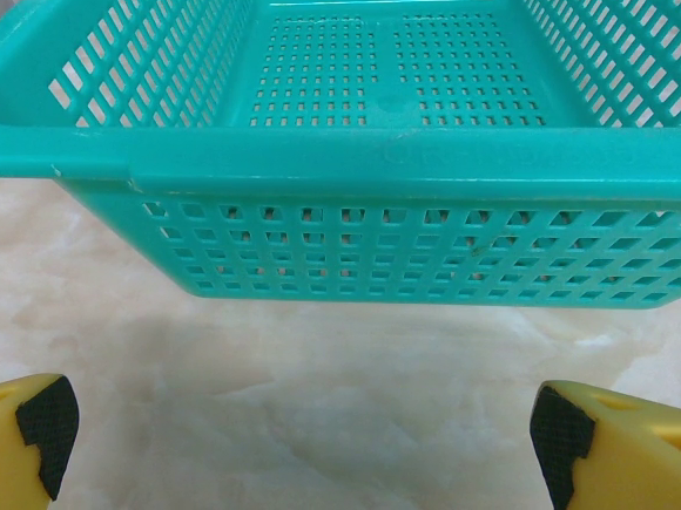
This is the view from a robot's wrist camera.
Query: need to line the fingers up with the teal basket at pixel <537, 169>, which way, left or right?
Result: right
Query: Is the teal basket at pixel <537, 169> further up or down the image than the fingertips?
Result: up
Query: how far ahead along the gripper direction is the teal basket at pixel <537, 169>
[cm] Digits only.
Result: 1
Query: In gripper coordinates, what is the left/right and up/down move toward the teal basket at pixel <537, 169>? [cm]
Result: right by 4; up by 5
